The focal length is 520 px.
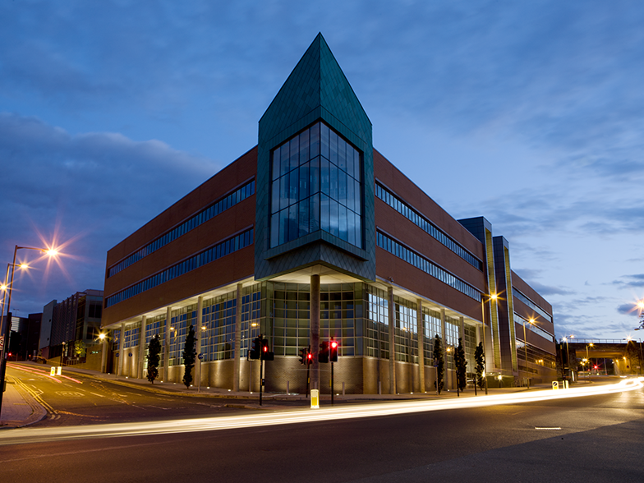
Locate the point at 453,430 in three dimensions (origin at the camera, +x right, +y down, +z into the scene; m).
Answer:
(3.88, 5.55, 15.31)

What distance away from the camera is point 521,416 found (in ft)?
67.0

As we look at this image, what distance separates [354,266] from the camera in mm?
45244

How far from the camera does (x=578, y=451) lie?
36.3 ft

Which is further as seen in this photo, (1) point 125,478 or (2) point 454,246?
(2) point 454,246

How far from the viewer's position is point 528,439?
1308cm

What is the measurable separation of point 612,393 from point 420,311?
2017cm

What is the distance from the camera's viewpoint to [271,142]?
1921 inches

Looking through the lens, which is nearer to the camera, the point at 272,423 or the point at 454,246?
the point at 272,423

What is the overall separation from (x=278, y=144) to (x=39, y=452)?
3879cm

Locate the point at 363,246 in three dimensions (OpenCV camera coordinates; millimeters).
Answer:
(3756, 406, 46987)

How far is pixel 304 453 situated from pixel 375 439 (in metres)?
2.88

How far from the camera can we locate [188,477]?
332 inches

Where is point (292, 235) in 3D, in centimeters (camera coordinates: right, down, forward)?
(-246, -52, 4342)

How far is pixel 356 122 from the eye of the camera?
162 ft

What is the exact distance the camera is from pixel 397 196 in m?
56.1

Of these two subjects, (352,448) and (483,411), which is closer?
(352,448)

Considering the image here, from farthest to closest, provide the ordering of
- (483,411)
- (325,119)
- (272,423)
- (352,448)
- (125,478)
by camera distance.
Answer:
1. (325,119)
2. (483,411)
3. (272,423)
4. (352,448)
5. (125,478)

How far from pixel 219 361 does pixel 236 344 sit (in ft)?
14.3

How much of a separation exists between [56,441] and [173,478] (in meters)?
7.35

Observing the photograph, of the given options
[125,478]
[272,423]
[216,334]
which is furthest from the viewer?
[216,334]

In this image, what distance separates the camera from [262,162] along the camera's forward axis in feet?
162

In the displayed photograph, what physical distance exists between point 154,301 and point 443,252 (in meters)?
37.5
